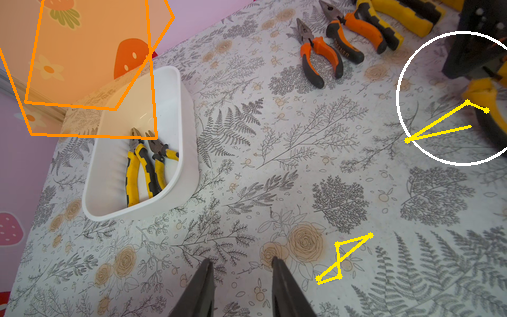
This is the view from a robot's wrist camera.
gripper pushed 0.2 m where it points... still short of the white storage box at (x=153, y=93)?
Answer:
yes
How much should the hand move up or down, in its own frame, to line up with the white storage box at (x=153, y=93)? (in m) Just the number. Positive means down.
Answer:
-0.047
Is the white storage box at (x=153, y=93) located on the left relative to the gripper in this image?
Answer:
yes
